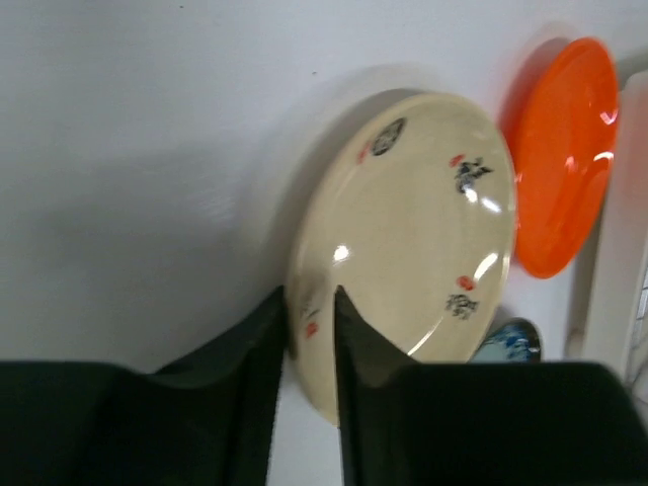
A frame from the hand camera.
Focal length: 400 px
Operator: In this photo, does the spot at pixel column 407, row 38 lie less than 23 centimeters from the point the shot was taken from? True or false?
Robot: True
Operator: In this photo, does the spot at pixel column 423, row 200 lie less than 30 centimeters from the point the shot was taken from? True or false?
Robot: True
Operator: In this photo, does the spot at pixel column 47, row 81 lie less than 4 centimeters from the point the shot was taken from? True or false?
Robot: False
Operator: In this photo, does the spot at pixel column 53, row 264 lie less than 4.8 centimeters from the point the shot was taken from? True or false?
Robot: False
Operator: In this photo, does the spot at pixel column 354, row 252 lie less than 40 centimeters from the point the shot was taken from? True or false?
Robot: True
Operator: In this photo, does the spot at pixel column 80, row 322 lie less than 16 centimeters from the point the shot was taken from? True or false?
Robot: True
